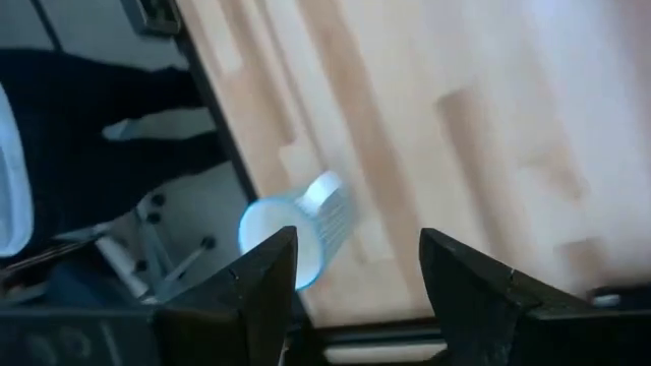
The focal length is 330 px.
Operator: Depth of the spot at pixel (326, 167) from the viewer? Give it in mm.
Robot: 332mm
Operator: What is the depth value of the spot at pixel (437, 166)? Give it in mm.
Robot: 287mm
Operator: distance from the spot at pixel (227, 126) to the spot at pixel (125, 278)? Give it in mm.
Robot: 1336mm
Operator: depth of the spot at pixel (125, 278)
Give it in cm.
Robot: 138.8cm
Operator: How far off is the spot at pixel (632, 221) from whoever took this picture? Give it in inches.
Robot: 9.5in
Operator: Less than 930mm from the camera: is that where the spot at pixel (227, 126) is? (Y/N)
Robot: Y
